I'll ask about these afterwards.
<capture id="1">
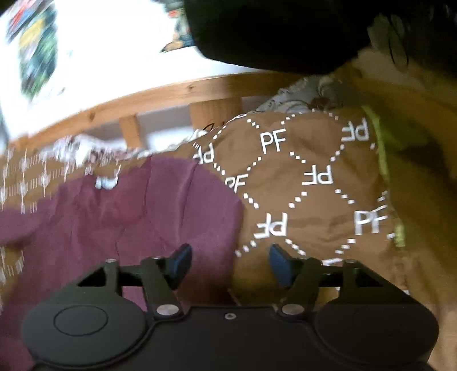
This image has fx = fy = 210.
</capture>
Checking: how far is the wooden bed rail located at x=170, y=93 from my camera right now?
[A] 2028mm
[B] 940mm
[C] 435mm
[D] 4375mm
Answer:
C
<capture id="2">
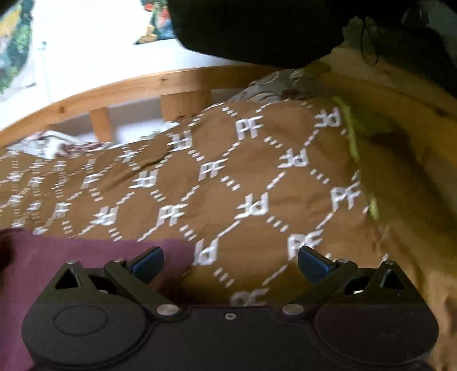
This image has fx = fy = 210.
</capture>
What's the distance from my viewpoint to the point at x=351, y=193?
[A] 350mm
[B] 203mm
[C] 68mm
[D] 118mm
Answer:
B
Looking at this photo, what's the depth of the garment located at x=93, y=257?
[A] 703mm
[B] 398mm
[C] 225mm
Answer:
C
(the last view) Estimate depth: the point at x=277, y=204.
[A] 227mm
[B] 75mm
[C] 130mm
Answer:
A
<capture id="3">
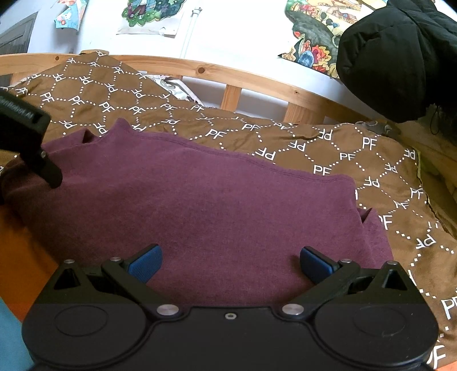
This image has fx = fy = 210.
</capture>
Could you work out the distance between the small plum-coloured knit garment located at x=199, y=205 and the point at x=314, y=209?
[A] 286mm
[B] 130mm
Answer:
B
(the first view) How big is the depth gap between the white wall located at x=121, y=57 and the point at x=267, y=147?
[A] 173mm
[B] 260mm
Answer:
A
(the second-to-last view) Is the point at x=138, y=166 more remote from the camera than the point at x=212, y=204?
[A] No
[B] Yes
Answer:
B
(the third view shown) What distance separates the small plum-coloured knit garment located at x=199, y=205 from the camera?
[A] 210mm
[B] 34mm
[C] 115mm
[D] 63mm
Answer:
A
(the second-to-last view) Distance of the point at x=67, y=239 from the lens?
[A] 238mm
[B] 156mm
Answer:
A
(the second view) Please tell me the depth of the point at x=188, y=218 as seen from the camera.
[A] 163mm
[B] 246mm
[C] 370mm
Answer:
B
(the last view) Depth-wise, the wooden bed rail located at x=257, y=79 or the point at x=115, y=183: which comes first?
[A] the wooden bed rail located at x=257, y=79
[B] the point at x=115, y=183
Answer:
B
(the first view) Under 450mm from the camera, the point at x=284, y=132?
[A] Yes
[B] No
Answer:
A
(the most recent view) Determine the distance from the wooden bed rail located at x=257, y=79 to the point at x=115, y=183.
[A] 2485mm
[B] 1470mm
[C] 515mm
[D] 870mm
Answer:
C
